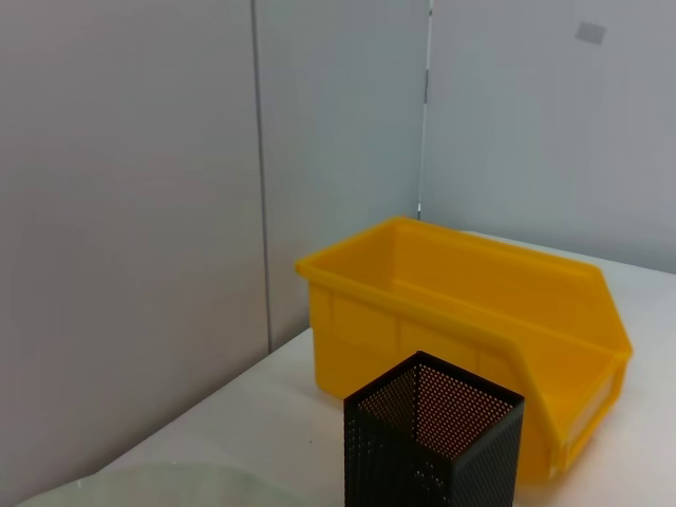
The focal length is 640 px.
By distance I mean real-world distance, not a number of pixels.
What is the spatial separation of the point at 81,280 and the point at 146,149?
0.095m

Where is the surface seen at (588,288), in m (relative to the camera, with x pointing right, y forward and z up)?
(0.191, 0.480, -0.024)

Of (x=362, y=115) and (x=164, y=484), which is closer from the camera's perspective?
(x=164, y=484)

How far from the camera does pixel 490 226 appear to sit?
0.881 meters

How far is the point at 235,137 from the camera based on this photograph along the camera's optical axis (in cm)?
50.6

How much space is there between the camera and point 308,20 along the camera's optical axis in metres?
0.563

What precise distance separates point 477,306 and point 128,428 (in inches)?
11.54

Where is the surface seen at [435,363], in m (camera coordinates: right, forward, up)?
(0.063, 0.387, -0.065)

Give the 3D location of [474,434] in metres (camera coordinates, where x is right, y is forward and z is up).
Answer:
(0.084, 0.379, -0.105)

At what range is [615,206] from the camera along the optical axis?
0.796 meters

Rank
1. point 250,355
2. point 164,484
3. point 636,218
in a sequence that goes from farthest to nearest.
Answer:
point 636,218 → point 250,355 → point 164,484

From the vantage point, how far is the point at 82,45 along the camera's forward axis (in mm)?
373

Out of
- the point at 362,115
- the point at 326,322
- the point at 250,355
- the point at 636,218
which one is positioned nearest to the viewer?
the point at 326,322

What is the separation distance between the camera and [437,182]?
0.896 metres

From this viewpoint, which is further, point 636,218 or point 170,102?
point 636,218

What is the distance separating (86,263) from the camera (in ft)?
1.342

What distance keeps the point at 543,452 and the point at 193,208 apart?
0.959 feet

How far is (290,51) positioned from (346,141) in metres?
0.146

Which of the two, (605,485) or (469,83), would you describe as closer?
(605,485)

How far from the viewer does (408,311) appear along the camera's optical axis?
432 millimetres

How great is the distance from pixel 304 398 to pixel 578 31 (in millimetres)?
533

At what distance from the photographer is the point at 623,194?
30.99 inches

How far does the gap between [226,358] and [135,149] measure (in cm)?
21.3
